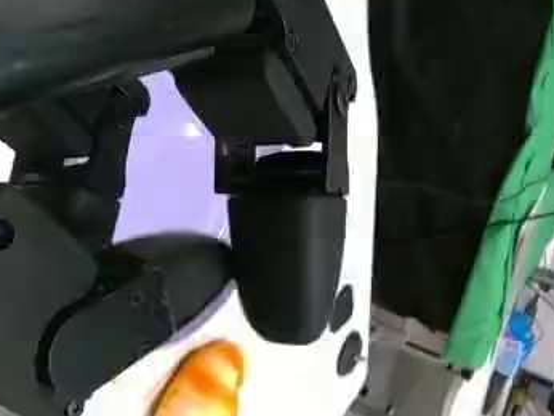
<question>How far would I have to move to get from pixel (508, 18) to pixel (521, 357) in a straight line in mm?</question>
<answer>Roughly 794mm.</answer>
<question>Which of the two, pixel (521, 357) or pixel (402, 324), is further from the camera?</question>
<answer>Pixel (521, 357).</answer>
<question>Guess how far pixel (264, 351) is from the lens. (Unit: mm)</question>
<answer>Roughly 567mm.</answer>
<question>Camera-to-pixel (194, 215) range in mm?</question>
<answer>Roughly 421mm.</answer>
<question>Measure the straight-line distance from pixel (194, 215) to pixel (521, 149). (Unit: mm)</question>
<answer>Roughly 620mm.</answer>
